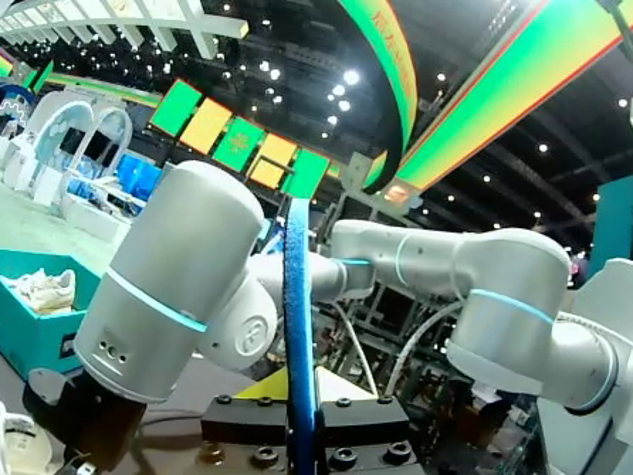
the spot at pixel (559,260)-the spot at pixel (435,97) closer to camera	The spot at pixel (559,260)
which nearer the spot at pixel (388,111) vs the spot at pixel (508,211)	The spot at pixel (388,111)
depth to the spot at pixel (541,160)	4.52 meters
deeper object, the spot at pixel (379,152) vs the spot at pixel (501,443)	The spot at pixel (379,152)
straight-line distance the spot at pixel (435,97) to the spot at pixel (501,443)	5.71 meters
